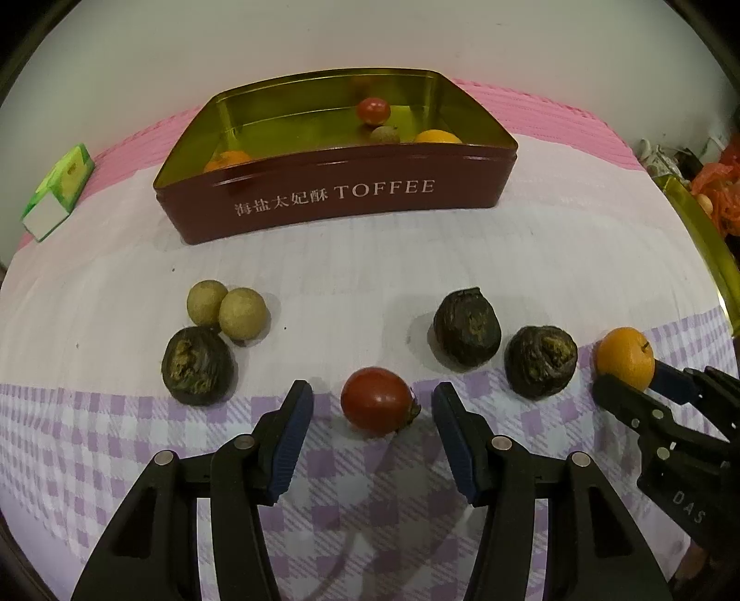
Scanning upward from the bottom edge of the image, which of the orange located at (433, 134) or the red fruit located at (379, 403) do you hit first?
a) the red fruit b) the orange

a) the red fruit

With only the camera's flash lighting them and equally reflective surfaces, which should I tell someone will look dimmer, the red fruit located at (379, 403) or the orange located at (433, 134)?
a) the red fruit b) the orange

b) the orange

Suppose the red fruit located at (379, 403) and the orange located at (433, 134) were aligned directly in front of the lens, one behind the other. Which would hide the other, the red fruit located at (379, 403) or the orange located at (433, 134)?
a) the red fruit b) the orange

a) the red fruit

